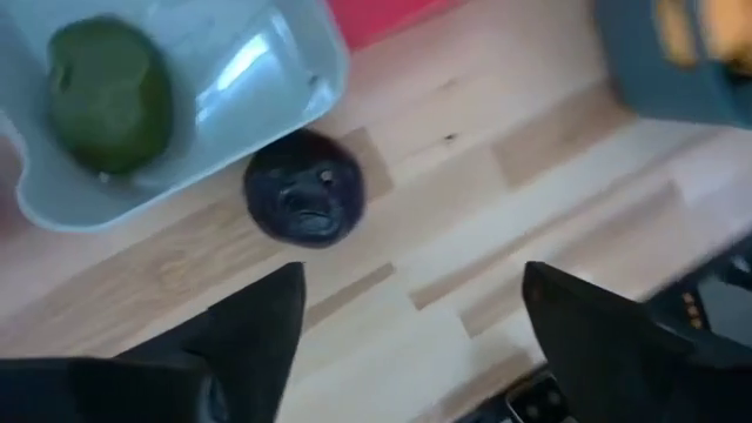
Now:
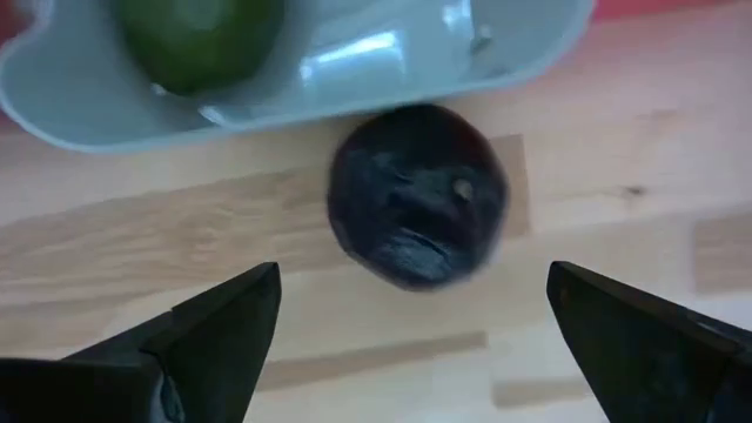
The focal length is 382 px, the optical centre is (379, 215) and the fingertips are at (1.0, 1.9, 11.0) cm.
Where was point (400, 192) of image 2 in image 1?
[291, 190]
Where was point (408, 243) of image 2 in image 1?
[305, 218]
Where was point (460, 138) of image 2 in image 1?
[316, 144]
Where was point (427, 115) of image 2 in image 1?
[294, 137]
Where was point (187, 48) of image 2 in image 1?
[120, 146]
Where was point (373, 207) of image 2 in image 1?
[277, 204]
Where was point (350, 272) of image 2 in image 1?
[285, 254]
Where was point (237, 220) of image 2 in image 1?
[190, 249]
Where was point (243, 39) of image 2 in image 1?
[155, 129]
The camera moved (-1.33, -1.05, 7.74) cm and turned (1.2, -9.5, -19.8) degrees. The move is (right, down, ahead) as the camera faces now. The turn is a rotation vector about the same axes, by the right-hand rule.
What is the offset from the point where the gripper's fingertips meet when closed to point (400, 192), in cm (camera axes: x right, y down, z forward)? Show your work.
In image 1: (291, 190)
Lens distortion: small
Corrected for the turn = (291, 190) rotated by (-1.2, 9.5, 19.8) degrees = (367, 181)
Disparity in x = 367 - 400 = -33 px
Pixels from centre = 367 - 379 = -12 px
Depth = (focal length · move right - pixels from centre · move ahead) / disparity = (382 · (-1.33) - (-12) · 7.74) / (-33) = (-508.06 - (-92.88)) / (-33) = -415.18 / (-33) = 12.6 cm
Right of the camera = (x - centre x) · depth / focal length = (400 - 379) · 12.6 / 382 = 0.7 cm
Down from the camera = (y - centre y) · depth / focal length = (192 - 215) · 12.6 / 382 = -0.8 cm
Offset = (right, down, depth) - fingertips = (0.7, -0.8, 12.6) - (1.0, 1.9, 11.0) = (-0.3, -2.7, 1.6) cm
Is that point where the fingertips would close? no
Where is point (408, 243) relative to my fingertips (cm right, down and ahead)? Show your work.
In image 1: (305, 218)
Lens distortion: small
Corrected for the turn = (305, 218) rotated by (-1.2, 9.5, 19.8) degrees = (370, 212)
Disparity in x = 370 - 408 = -38 px
Pixels from centre = 370 - 379 = -9 px
Depth = (focal length · move right - pixels from centre · move ahead) / disparity = (382 · (-1.33) - (-9) · 7.74) / (-38) = (-508.06 - (-69.66)) / (-38) = -438.4 / (-38) = 11.5 cm
Right of the camera = (x - centre x) · depth / focal length = (408 - 379) · 11.5 / 382 = 0.9 cm
Down from the camera = (y - centre y) · depth / focal length = (243 - 215) · 11.5 / 382 = 0.8 cm
Offset = (right, down, depth) - fingertips = (0.9, 0.8, 11.5) - (1.0, 1.9, 11.0) = (-0.1, -1.1, 0.5) cm
Is that point where the fingertips would close? maybe
